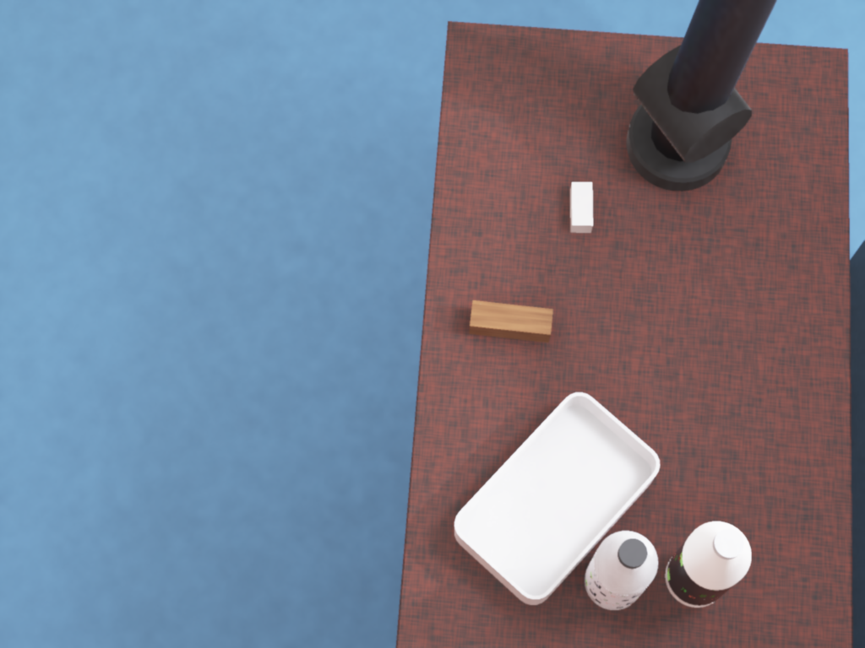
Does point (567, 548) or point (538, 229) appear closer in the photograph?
point (567, 548)

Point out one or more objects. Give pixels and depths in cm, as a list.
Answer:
- bottle [708,564]: 163.6 cm

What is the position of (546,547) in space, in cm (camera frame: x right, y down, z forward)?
(13.2, 25.8, 181.4)

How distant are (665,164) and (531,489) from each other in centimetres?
43.5

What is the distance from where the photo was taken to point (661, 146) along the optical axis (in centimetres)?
192.1

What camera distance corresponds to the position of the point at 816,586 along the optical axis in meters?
1.803

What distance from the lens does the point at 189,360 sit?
2712 millimetres

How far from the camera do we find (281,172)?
282.4cm

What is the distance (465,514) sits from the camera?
180.8cm

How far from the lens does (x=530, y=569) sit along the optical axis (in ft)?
5.923

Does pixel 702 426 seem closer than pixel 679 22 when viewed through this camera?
Yes

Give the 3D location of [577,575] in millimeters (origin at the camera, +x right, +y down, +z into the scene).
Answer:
(166, 290, 1806)

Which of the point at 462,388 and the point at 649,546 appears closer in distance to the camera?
the point at 649,546

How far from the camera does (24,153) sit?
283.5 centimetres

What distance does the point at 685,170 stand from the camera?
6.329ft

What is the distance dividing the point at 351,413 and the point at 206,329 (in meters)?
0.296

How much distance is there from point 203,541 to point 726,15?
138.2cm

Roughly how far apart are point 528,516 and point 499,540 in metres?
0.044
